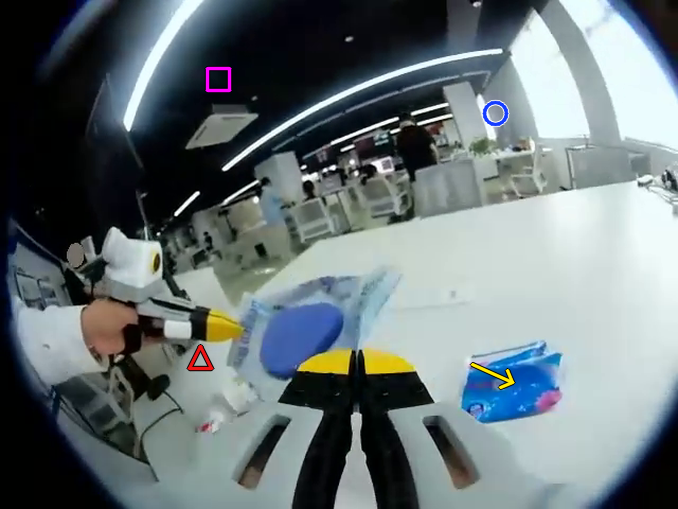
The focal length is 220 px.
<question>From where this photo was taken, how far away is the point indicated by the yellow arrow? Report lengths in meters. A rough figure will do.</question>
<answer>0.2 metres.</answer>
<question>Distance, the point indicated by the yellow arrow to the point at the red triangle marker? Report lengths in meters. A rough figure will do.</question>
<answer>0.7 metres.</answer>
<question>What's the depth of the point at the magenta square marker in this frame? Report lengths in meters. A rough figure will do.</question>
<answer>1.7 metres.</answer>
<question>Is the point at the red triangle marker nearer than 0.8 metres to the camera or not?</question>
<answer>Yes.</answer>
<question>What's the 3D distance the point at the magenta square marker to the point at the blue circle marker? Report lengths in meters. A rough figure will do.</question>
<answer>5.9 metres.</answer>
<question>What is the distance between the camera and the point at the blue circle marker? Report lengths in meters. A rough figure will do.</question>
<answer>4.1 metres.</answer>
